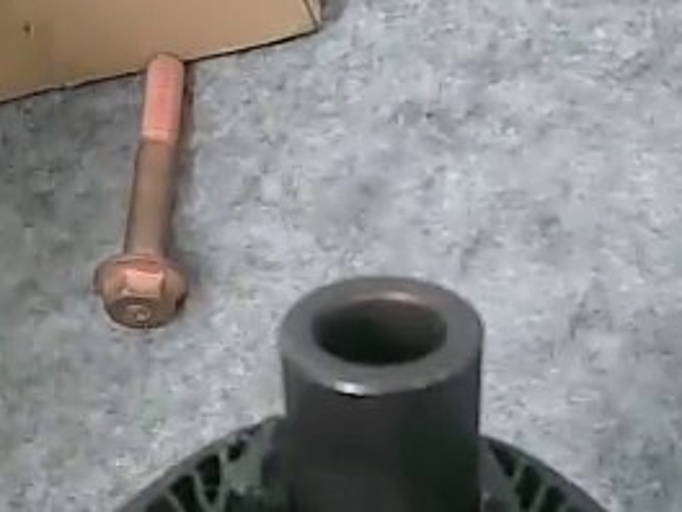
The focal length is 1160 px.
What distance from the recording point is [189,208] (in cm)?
28.5

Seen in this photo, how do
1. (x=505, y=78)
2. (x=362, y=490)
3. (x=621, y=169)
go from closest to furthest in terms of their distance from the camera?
(x=362, y=490)
(x=621, y=169)
(x=505, y=78)

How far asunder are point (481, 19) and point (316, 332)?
0.19m

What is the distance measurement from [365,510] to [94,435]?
0.511 ft

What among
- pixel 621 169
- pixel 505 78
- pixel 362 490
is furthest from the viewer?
pixel 505 78

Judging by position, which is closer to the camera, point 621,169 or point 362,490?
point 362,490

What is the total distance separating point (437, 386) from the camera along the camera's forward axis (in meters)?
0.11

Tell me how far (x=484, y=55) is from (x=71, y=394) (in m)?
0.13

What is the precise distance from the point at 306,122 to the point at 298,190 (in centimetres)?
2.0

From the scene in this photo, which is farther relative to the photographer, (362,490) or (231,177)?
(231,177)

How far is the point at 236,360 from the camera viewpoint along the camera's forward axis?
0.26m

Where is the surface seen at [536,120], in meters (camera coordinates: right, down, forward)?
(0.046, -0.032, 0.272)

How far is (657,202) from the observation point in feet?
0.83

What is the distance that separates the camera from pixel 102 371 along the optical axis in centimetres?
26.9

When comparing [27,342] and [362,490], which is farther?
[27,342]

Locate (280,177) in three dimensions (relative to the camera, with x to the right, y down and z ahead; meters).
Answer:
(-0.014, -0.019, 0.283)

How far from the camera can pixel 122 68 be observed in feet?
1.01

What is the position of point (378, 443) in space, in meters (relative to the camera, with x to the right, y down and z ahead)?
(0.004, 0.018, 0.112)

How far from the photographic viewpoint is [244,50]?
0.31m

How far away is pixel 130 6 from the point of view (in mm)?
287

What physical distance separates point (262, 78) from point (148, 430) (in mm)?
95

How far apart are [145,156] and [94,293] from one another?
0.04m

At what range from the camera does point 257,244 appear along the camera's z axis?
0.28m
